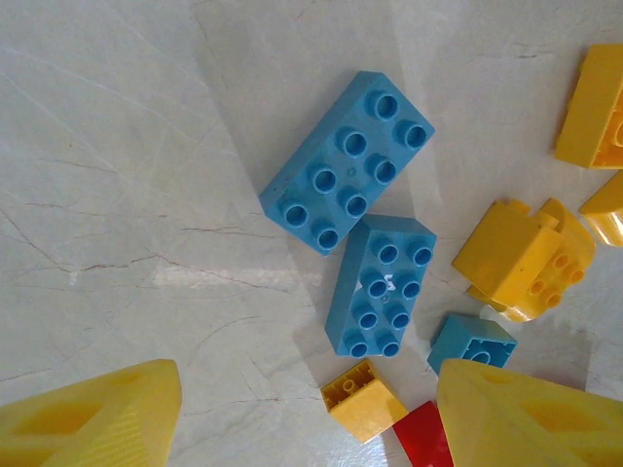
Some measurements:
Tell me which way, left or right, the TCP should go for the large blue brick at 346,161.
right
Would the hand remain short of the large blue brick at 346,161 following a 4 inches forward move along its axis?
nope
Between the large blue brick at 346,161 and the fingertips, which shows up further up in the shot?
the large blue brick at 346,161
